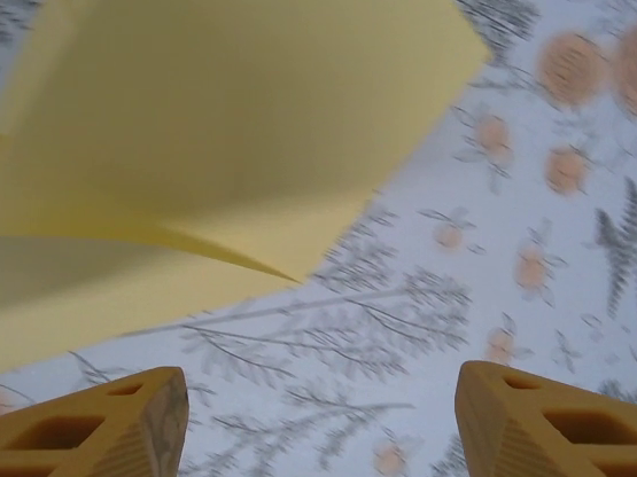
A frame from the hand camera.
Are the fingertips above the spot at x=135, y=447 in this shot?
Yes.
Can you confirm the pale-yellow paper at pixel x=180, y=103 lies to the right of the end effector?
No.
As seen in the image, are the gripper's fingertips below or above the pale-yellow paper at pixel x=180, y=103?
Below.
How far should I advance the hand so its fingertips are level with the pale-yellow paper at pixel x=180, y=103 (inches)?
Approx. 2.8 in.
